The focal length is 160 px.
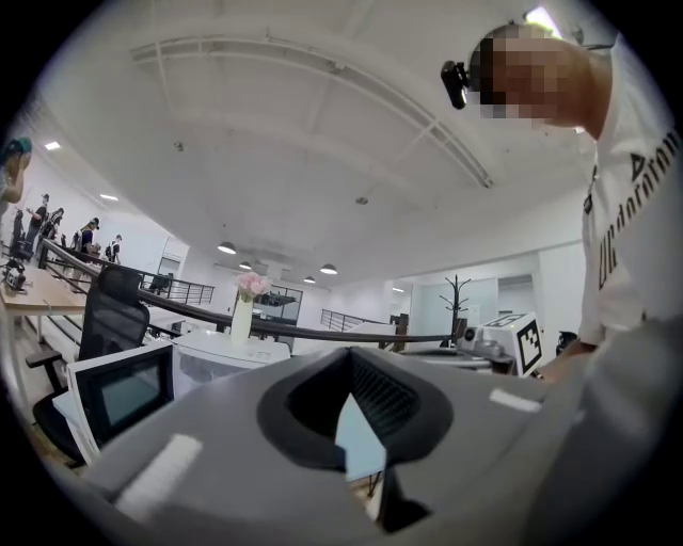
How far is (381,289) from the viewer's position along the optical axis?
15.153 feet

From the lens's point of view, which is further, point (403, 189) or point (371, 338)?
point (403, 189)

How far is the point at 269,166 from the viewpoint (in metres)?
2.64

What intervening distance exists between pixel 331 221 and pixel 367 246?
1.32m

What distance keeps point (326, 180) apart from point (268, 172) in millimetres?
1194

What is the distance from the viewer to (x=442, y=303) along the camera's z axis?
4222 millimetres

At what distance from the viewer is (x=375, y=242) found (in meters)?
4.49

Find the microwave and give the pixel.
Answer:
[126, 394]

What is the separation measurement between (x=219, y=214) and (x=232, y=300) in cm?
364.3

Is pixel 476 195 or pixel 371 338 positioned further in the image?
pixel 476 195

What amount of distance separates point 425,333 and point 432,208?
3.60 meters

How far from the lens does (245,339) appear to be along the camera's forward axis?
573mm

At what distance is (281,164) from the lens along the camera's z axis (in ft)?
8.51

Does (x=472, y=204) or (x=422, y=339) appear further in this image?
(x=472, y=204)

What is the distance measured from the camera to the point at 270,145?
7.130 feet

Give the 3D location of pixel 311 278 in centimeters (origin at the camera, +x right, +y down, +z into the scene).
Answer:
(-128.4, 27.5, 629.9)

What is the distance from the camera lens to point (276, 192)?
10.964 ft

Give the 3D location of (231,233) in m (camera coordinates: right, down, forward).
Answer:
(-4.056, -1.409, 5.053)
